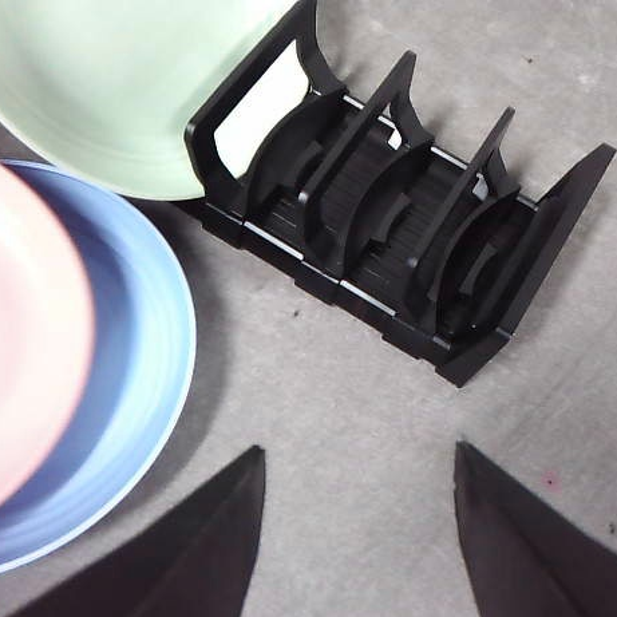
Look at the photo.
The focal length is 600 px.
Would tapping the pink plate seen at column 7, row 297 from the left move it closer to the middle of the image?
Options: no | yes
yes
If this photo were cropped to just its right half, would most of the blue plate seen at column 123, row 422 survive the crop?
Options: yes | no
no
